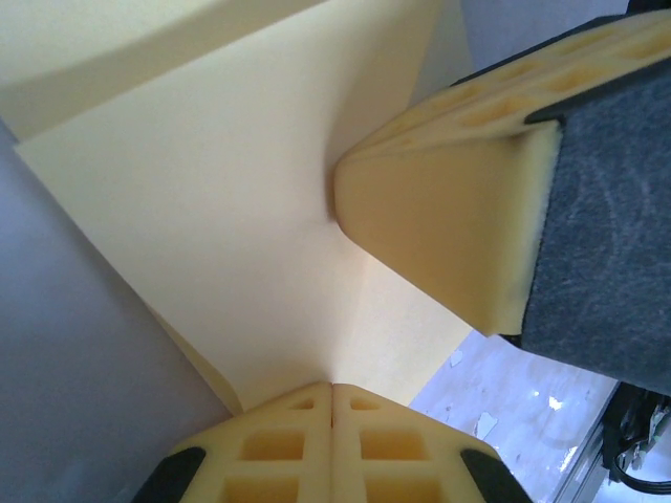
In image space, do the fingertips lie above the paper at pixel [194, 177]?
no
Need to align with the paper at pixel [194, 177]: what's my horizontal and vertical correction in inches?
0.9 inches to the left, then 2.1 inches up
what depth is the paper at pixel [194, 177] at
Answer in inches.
about 2.6 inches
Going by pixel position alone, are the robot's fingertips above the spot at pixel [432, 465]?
yes
